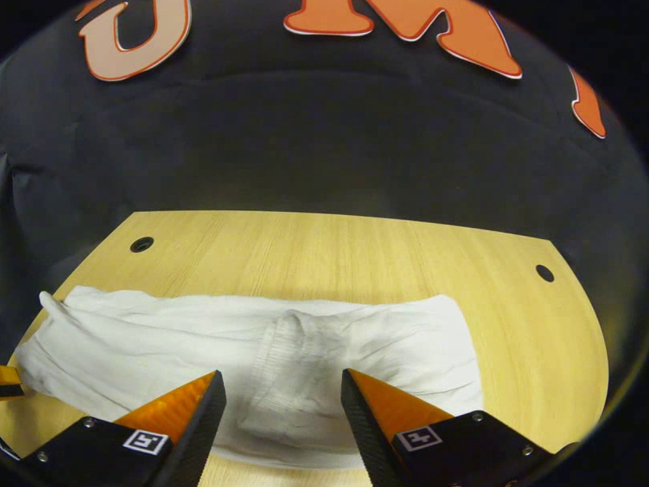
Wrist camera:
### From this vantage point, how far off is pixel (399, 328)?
It's about 28.5cm away.

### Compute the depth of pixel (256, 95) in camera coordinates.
It's about 34.0cm away.

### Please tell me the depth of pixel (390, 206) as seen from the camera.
Pixel (390, 206) sits about 51.5cm away.

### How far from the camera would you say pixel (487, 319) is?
The camera is 33.7cm from pixel (487, 319).

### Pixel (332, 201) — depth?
52.1cm or so.

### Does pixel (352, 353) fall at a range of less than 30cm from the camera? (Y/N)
Y

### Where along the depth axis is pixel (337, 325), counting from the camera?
The camera is 28.6cm from pixel (337, 325).

